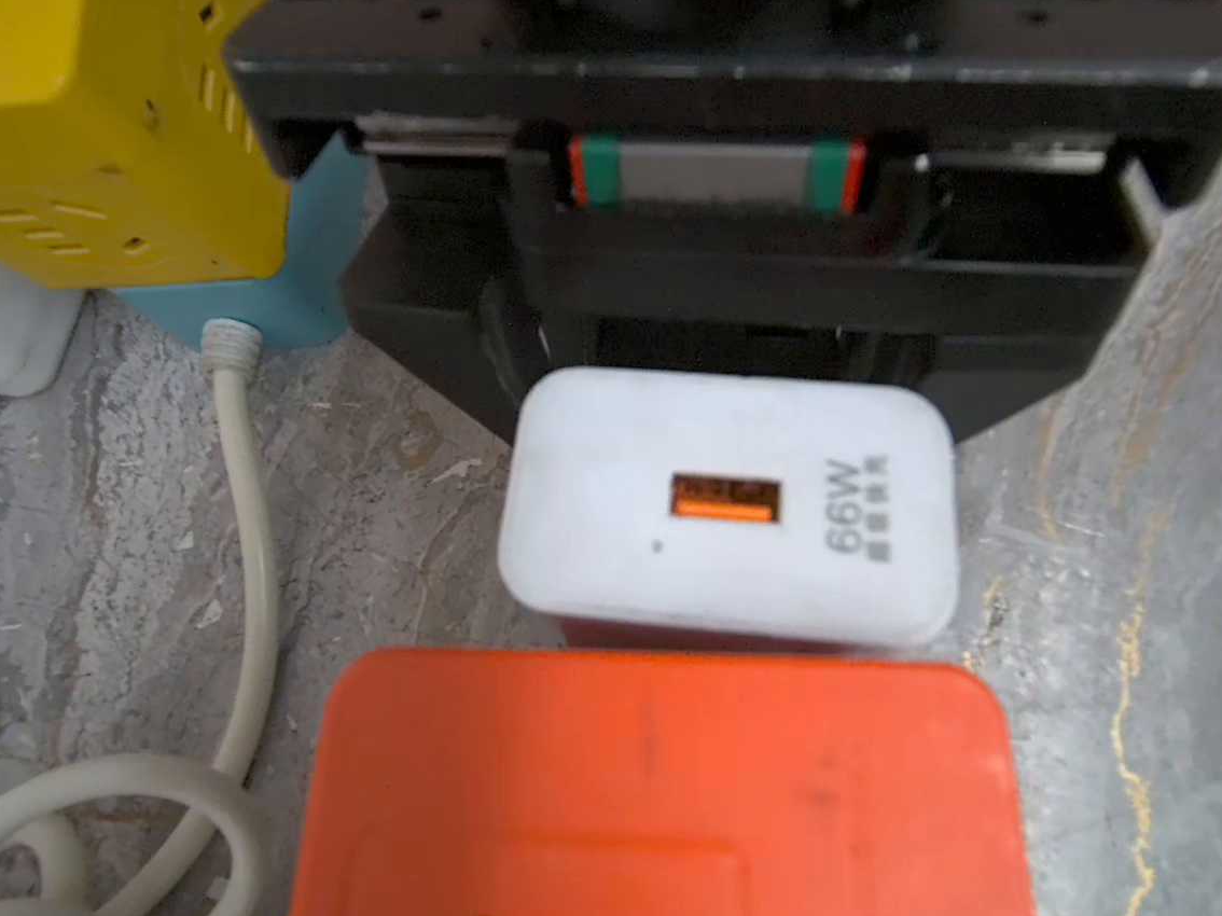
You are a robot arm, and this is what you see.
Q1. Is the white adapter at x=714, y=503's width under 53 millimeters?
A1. yes

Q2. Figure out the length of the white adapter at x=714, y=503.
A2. 47 millimeters

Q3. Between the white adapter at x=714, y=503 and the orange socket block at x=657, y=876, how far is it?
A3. 33 millimeters

